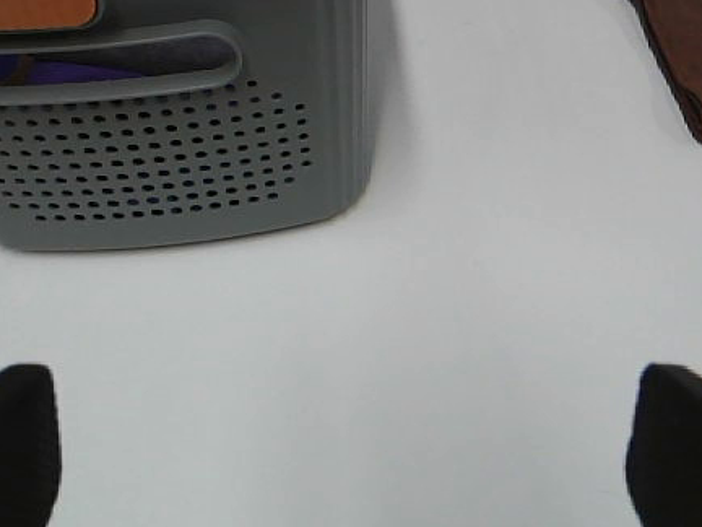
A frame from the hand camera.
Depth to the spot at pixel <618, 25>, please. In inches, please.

Maybe 21.0in.

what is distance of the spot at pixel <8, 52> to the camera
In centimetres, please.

About 32.2cm.

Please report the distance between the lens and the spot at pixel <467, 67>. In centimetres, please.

About 51.8cm from the camera.

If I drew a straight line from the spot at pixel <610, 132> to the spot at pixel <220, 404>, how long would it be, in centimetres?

Looks like 27.5cm.

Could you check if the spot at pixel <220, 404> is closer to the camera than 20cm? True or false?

false

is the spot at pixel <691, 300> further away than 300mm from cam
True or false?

true

